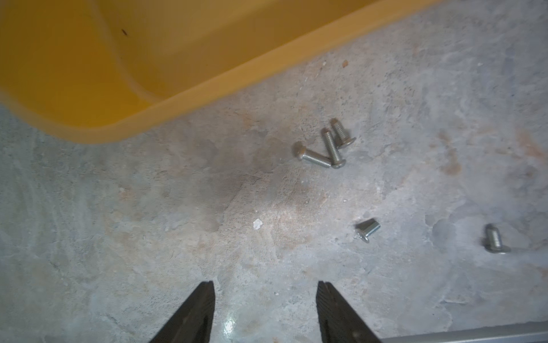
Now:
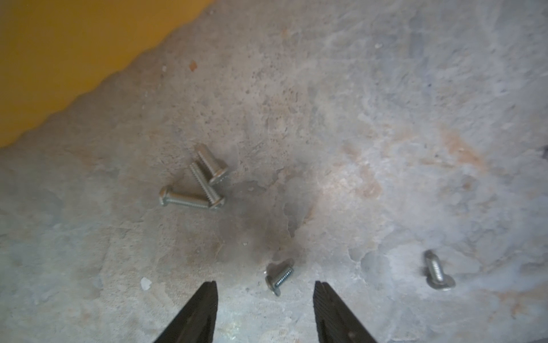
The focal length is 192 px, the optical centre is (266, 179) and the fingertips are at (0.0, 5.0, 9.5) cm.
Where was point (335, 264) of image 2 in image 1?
[412, 226]
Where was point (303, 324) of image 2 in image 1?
[373, 276]
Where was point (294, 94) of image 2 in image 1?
[412, 91]
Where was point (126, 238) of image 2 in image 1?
[255, 184]
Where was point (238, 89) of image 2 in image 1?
[372, 83]
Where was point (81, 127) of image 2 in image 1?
[251, 97]
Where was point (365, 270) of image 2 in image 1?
[435, 234]
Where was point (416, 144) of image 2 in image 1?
[495, 137]
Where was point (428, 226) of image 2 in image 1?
[493, 204]
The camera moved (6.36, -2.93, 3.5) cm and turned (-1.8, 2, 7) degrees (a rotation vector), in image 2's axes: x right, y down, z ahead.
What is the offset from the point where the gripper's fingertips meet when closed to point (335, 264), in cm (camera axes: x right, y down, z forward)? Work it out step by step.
Same point in image 1: (412, 226)
Lens distortion: small
Corrected for the turn = (412, 226) rotated by (1.8, -2, -7) degrees = (405, 201)
Shift in x = 405 − 335 = 70 px
Pixels from centre = 405 − 266 = 139 px
Depth = (focal length × move right − pixels from centre × move ahead) ÷ shift = (192 × 6.36 − 139 × 3.5) ÷ 70 = (1221.12 − 486.5) ÷ 70 = 734.62 ÷ 70 = 10.5 cm
Right of the camera ≈ 3.8 cm
Down from the camera ≈ 4.3 cm
From the fingertips = (right, down, depth) − fingertips = (3.8, 4.3, 10.5) − (0.0, 5.0, 9.5) = (3.8, -0.7, 1.0) cm
Between the fingers? maybe
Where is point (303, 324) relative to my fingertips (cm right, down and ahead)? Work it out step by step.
Same point in image 1: (373, 276)
Lens distortion: small
Corrected for the turn = (373, 276) rotated by (1.8, -2, -7) degrees = (373, 254)
Shift in x = 373 − 303 = 70 px
Pixels from centre = 373 − 266 = 107 px
Depth = (focal length × move right − pixels from centre × move ahead) ÷ shift = (192 × 6.36 − 107 × 3.5) ÷ 70 = (1221.12 − 374.5) ÷ 70 = 846.62 ÷ 70 = 12.1 cm
Right of the camera ≈ 2.3 cm
Down from the camera ≈ 8.5 cm
From the fingertips = (right, down, depth) − fingertips = (2.3, 8.5, 12.1) − (0.0, 5.0, 9.5) = (2.3, 3.5, 2.6) cm
Between the fingers? no
